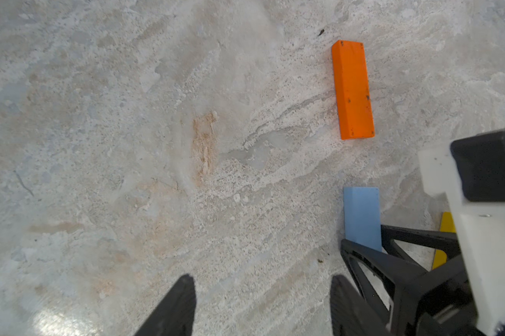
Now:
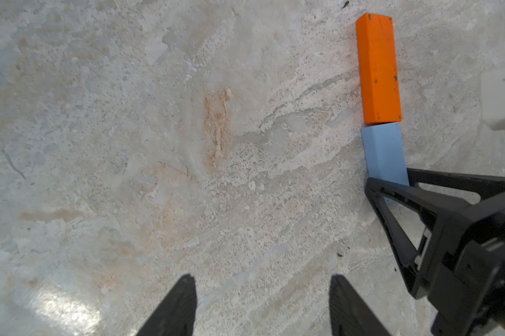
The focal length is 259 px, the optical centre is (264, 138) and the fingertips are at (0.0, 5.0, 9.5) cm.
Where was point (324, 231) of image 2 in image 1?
[305, 238]
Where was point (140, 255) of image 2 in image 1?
[135, 263]
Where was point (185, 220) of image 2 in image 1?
[175, 230]
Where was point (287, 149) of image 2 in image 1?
[269, 164]
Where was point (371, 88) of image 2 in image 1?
[345, 107]
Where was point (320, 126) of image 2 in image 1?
[299, 142]
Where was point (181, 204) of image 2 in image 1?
[172, 216]
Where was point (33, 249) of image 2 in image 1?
[39, 258]
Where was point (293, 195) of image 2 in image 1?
[275, 206]
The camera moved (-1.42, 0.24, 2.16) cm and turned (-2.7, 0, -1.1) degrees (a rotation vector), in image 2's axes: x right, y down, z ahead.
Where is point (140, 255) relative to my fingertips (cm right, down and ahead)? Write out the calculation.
Same point in image 1: (135, 263)
Lens distortion: small
Without the rotation = (135, 263) rotated by (2.7, 0, 1.1) degrees = (135, 246)
Parallax in y = 246 - 255 = -9 px, too small to triangulate
Depth by eye ≈ 16.2 cm
Right of the camera ≈ -7.7 cm
Down from the camera ≈ 6.9 cm
From the fingertips = (right, down, depth) - fingertips = (-7.7, 6.9, 16.2) - (0.0, 5.0, 9.5) = (-7.7, 1.9, 6.7) cm
Between the fingers? no
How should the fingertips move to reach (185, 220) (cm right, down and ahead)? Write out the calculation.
Same point in image 1: (175, 230)
Lens distortion: small
Without the rotation = (175, 230) rotated by (2.7, 0, 1.1) degrees = (175, 215)
Parallax in x = 175 - 185 = -10 px
Pixels from centre = 175 - 264 = -89 px
Depth = (focal length * move right - pixels from centre * move ahead) / parallax = (259 * (-1.42) - (-89) * 2.16) / (-10) = (-367.78 - (-192.24)) / (-10) = -175.54 / (-10) = 17.6 cm
Right of the camera ≈ -5.3 cm
Down from the camera ≈ 5.3 cm
From the fingertips = (right, down, depth) - fingertips = (-5.3, 5.3, 17.6) - (0.0, 5.0, 9.5) = (-5.3, 0.3, 8.1) cm
Between the fingers? no
